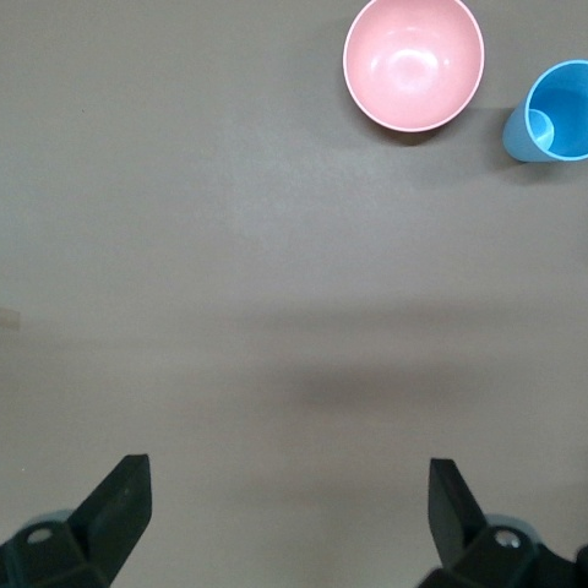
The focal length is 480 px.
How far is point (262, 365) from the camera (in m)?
0.56
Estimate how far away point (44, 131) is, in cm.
53.3
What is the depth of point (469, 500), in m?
0.12
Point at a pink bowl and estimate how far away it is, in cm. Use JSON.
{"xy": [413, 52], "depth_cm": 49.1}
